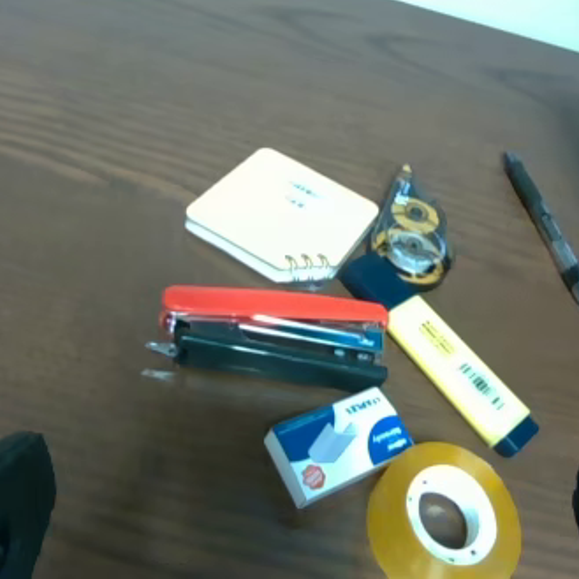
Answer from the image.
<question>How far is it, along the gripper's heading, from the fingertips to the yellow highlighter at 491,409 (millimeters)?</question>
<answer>Something like 126 millimeters.</answer>
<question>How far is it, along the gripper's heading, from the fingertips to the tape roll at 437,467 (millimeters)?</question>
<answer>Something like 94 millimeters.</answer>
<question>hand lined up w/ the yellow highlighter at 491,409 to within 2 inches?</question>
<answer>No.</answer>
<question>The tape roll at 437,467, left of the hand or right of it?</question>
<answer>Easy: right.</answer>
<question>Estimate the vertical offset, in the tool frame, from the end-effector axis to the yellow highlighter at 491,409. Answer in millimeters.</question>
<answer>You'd move 95 millimeters down.</answer>
